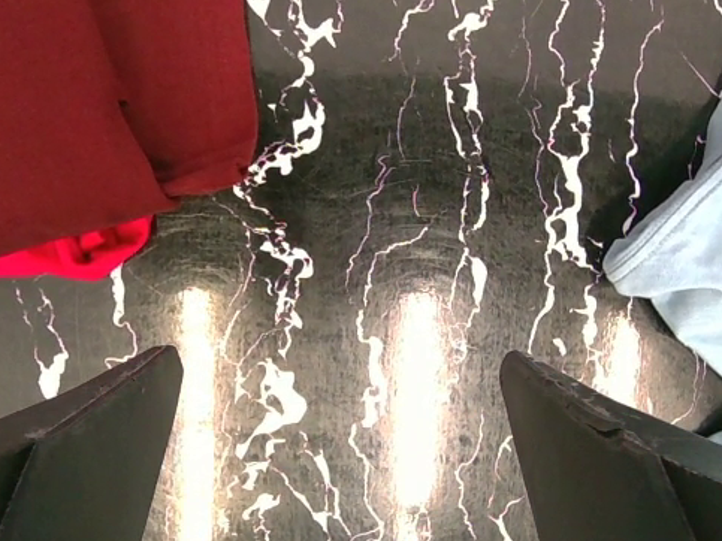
The depth of point <287, 477> is 33.0 centimeters.
The camera is separated from point <349, 420> by 33.1 centimeters.
The distance of point <610, 66> from point <344, 456> is about 26.8 centimeters.
The front-to-back separation from point <139, 145> back to point <344, 456> is 11.3 centimeters.
Seen from the camera, point <115, 230> lies at a depth of 29.5 centimeters.
Straight-line distance, point <653, 307> to point <139, 145>: 29.6 centimeters.
The depth of point <653, 307> is 34.8 centimeters.
